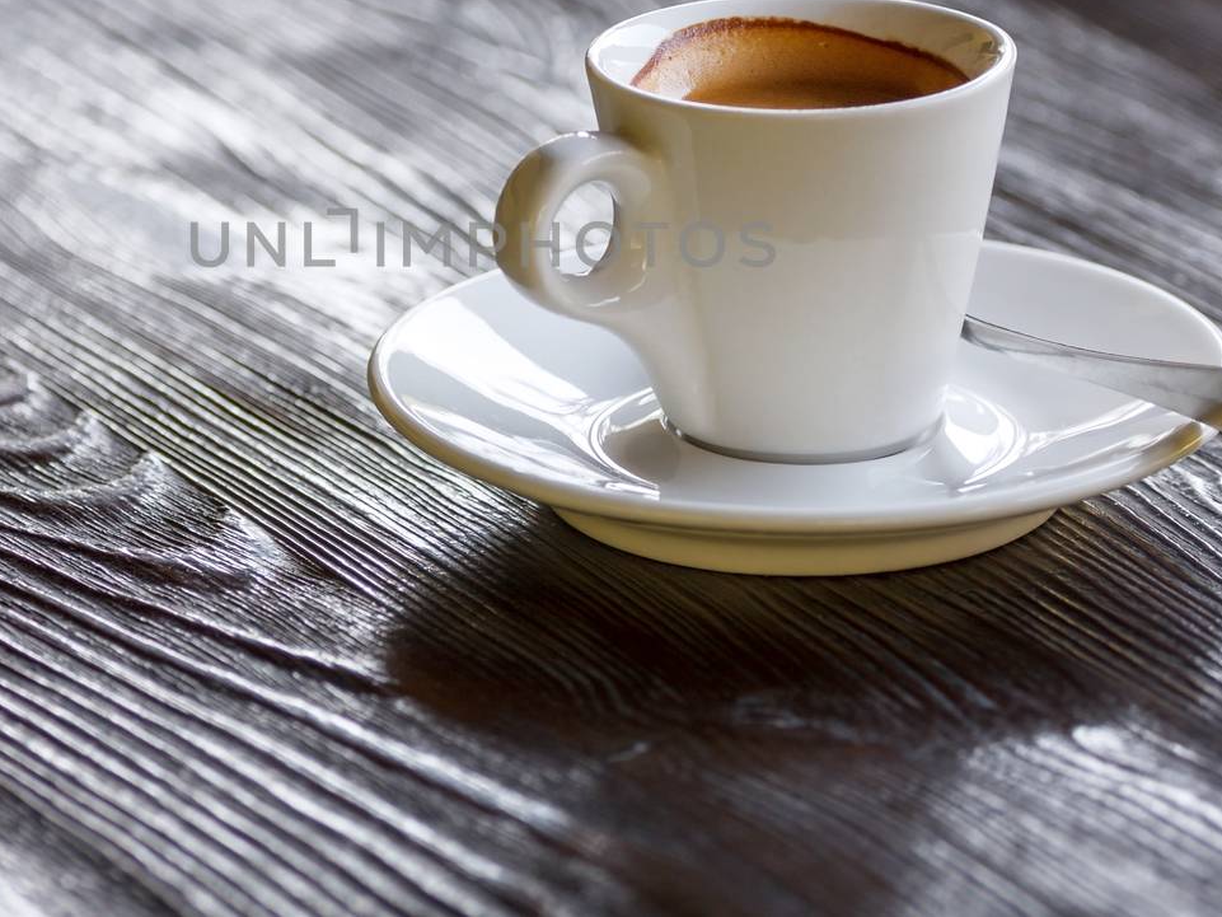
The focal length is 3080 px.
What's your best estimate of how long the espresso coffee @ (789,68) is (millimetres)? 46 millimetres
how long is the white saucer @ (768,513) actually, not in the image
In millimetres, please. 117 millimetres
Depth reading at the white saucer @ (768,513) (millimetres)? 410 millimetres
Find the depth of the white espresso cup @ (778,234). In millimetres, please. 422 millimetres
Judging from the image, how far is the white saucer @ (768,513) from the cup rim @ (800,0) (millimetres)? 84 millimetres
